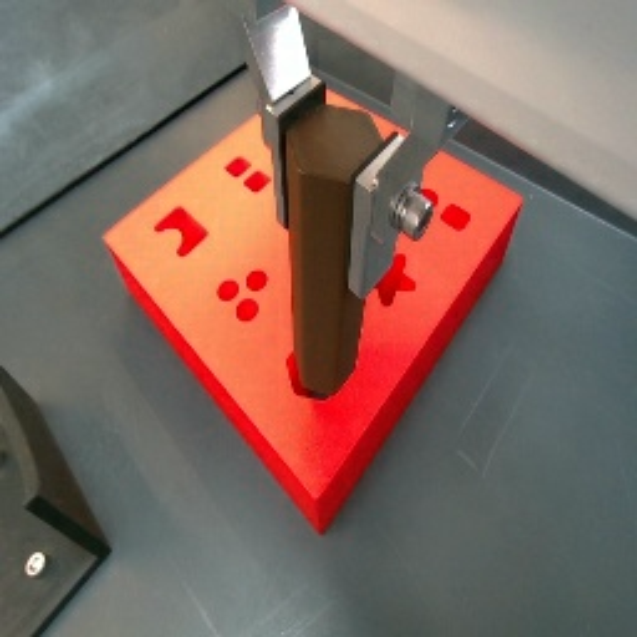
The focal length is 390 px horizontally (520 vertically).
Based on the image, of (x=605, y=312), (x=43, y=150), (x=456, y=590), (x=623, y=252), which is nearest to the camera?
(x=456, y=590)

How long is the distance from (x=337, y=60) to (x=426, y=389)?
1.132ft

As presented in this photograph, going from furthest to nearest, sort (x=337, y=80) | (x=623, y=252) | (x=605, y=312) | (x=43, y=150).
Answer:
(x=337, y=80), (x=43, y=150), (x=623, y=252), (x=605, y=312)

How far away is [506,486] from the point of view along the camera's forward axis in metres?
0.239

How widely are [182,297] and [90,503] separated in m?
0.116

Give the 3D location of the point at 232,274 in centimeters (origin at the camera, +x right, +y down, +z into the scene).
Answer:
(-5.4, -2.2, 26.8)

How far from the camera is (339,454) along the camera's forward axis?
0.203 meters

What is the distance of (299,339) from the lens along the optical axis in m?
0.169

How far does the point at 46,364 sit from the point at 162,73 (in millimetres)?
292

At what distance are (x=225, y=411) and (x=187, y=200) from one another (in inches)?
5.20

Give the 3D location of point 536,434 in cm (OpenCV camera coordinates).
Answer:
(14.7, 5.7, 25.3)

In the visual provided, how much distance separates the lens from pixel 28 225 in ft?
1.274

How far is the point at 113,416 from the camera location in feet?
0.915

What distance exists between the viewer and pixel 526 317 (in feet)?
0.973

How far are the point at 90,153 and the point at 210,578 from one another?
0.363m

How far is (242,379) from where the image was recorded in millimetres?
228

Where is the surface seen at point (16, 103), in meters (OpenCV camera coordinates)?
(-0.300, -0.164, 0.390)

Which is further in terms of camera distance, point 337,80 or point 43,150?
point 337,80

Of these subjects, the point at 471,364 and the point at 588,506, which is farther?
the point at 471,364

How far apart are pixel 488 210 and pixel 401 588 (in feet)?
0.661

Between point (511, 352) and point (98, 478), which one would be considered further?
point (511, 352)

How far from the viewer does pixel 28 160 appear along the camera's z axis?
39.2 cm

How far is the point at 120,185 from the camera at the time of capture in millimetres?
408
